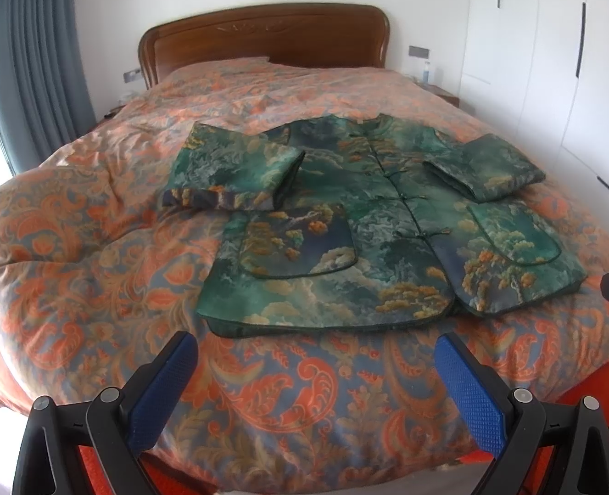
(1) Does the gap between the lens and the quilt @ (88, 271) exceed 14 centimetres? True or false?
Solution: True.
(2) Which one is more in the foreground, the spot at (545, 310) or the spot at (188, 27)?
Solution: The spot at (545, 310).
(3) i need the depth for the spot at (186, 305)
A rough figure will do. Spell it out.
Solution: Thirty-three centimetres.
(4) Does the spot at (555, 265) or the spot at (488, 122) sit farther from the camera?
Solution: The spot at (488, 122).
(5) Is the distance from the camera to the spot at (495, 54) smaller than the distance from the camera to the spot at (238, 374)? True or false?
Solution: False.
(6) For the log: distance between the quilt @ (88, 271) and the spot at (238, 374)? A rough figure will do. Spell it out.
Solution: Thirty centimetres.
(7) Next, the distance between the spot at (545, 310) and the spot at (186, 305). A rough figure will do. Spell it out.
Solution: Forty-eight centimetres.
